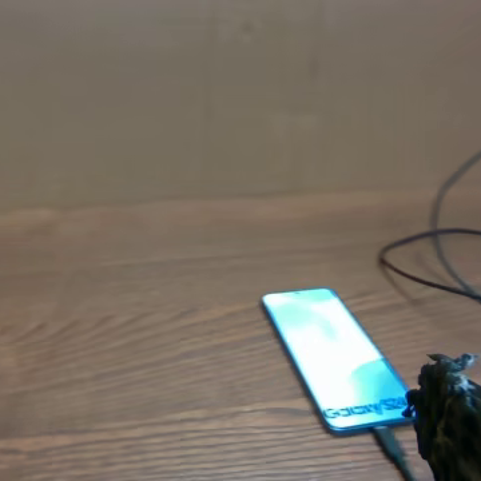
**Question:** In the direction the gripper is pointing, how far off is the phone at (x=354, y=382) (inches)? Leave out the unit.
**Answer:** 7.2

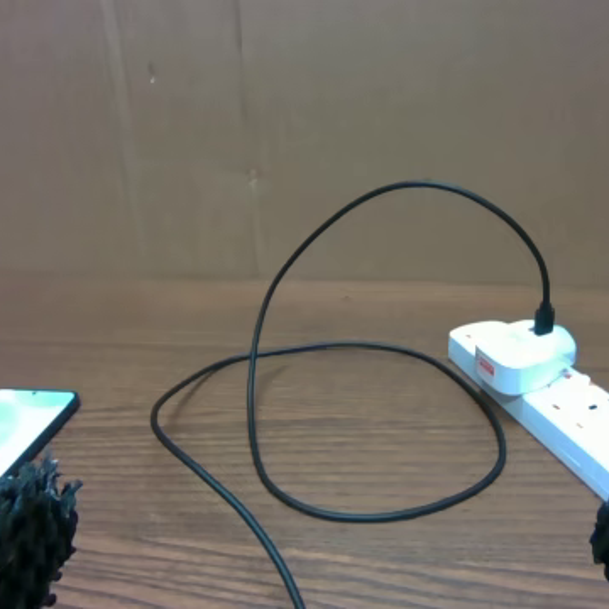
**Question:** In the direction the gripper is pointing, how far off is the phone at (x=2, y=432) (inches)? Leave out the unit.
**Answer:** 9.5

